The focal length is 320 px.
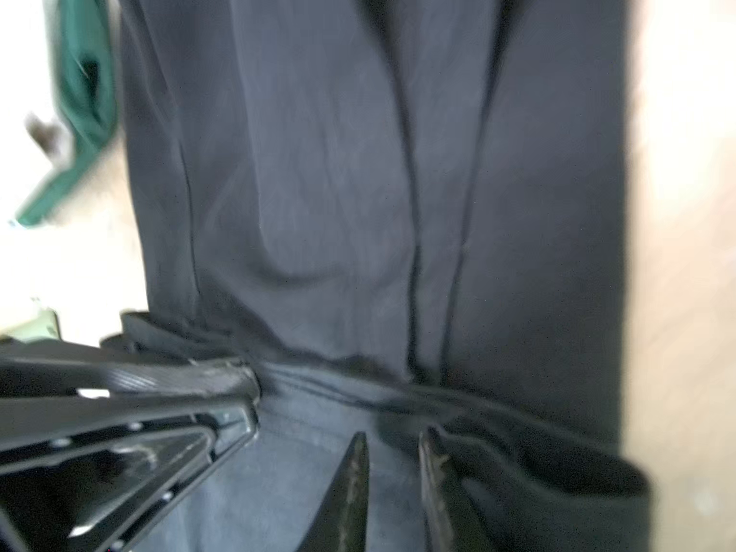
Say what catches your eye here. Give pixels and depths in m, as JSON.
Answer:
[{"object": "dark green t-shirt", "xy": [90, 98], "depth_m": 0.244}]

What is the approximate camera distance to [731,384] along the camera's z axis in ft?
0.195

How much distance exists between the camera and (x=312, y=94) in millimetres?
105

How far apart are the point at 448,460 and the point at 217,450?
9.1cm

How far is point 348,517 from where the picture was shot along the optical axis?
66 mm

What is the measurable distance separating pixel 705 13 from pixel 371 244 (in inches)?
3.53

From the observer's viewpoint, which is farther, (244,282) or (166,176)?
(166,176)

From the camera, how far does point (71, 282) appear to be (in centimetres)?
32.9

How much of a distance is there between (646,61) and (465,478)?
0.353 ft

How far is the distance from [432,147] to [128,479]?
0.464ft

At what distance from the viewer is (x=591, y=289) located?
7.4cm

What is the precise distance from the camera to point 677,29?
61mm

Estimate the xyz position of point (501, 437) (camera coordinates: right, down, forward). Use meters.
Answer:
(0.036, 0.041, 0.086)

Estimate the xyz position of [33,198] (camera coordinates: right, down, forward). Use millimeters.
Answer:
(-291, -65, 309)

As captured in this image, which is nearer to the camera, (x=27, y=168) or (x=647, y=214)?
(x=647, y=214)

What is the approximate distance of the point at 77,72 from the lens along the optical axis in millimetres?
241

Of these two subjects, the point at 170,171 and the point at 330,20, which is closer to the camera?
the point at 330,20

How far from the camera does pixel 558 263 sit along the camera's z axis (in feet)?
0.255
